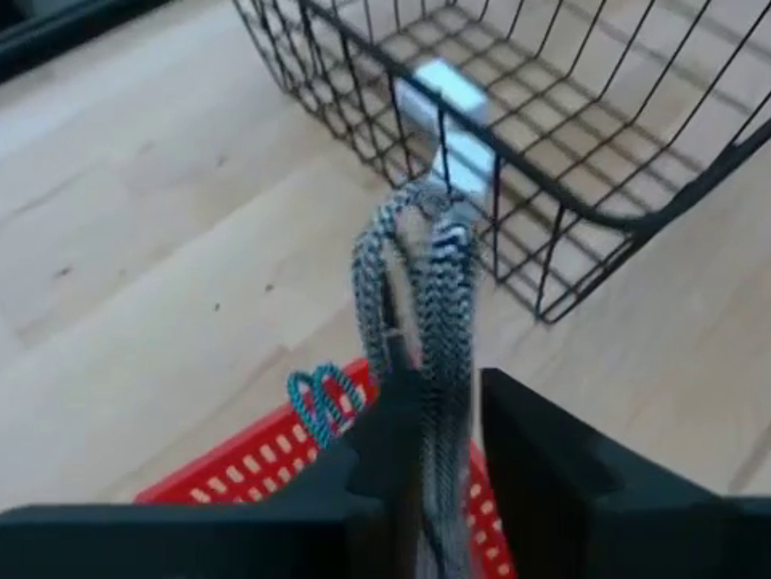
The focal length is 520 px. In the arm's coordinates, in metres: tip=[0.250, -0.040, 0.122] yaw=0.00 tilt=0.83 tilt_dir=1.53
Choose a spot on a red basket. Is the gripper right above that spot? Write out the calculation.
Red basket: pixel (259, 459)
Spot straight below the gripper: (446, 385)
Gap right in the picture ≈ -0.056 m
Gap up in the picture ≈ 0.001 m
Picture right, in the arm's axes = (cos(yaw), sin(yaw)) = (cos(0.00), sin(0.00)) = (1.000, 0.000)
Picture up, in the arm's axes = (-sin(yaw), cos(yaw)) = (0.000, 1.000)
Move = gap right × picture right + gap up × picture up = -0.056 × (1.000, 0.000) + 0.001 × (0.000, 1.000) = (-0.056, 0.001) m
New position = tip + move = (0.250, -0.040) + (-0.056, 0.001) = (0.194, -0.039) m
Length of the move = √((-0.056)² + 0.001²) = 0.056 m
Lined up (within 0.02 m)? 0.056 ≥ 0.02, so no
